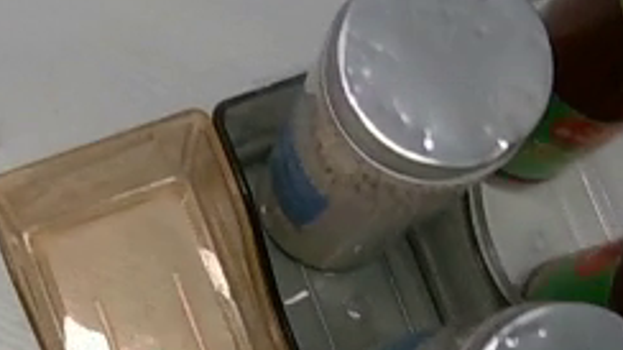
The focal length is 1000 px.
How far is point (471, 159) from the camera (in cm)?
25.1
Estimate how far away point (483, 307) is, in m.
0.373
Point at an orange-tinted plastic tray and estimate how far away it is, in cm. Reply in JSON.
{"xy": [123, 231], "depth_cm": 39.1}
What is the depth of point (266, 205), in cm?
36.9
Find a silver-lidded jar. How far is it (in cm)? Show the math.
Location: (430, 77)
Edges: (309, 71), (496, 165)
Size in pixels = √((496 − 309)² + (165 − 71)²) = 209 px
True size ≈ 5.4 cm
Depth = focal length × true size / size in pixels = 1000 × 5.4 / 209 = 25.8 cm
